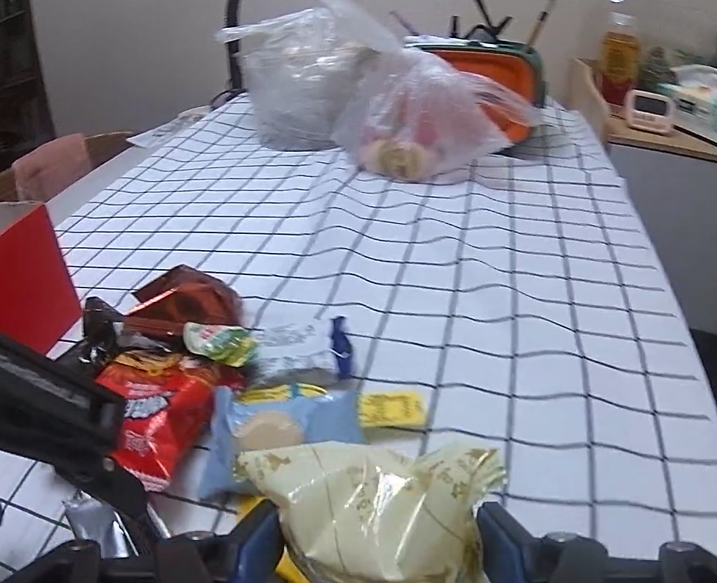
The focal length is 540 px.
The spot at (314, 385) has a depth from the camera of 13.0 inches.
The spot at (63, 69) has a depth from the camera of 46.3 inches.
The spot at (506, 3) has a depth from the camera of 37.0 inches.
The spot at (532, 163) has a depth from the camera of 26.1 inches.
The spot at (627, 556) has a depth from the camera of 8.4 inches.
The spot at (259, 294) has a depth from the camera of 17.2 inches.
